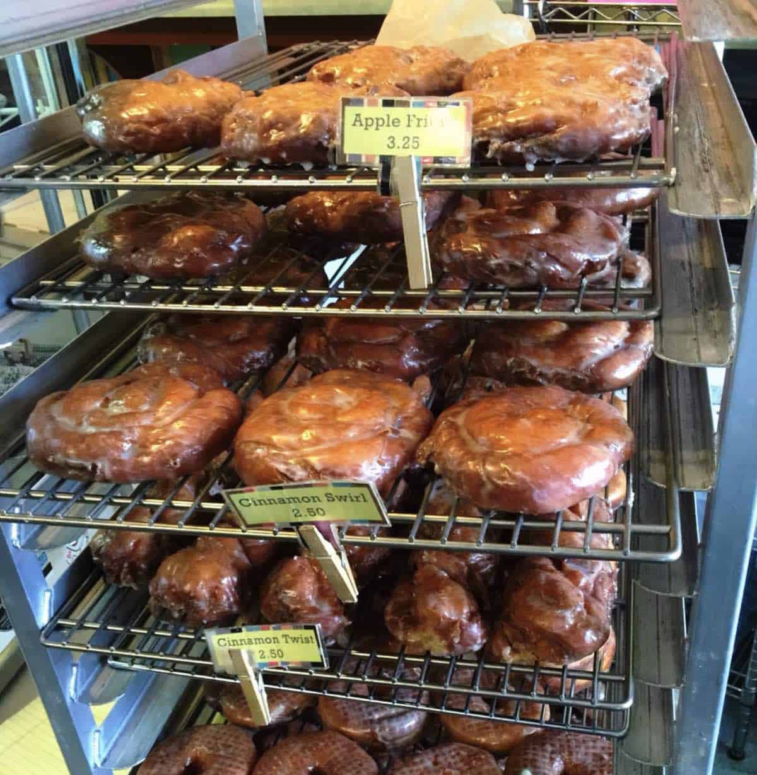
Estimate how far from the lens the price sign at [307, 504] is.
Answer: 74.2 cm.
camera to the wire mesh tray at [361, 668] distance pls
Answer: 89.1 cm.
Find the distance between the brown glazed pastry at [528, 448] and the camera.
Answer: 74.8 cm.
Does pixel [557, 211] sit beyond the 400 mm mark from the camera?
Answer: Yes.
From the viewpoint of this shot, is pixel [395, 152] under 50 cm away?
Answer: No.
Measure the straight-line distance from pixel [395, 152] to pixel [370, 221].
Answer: 19.2 cm.
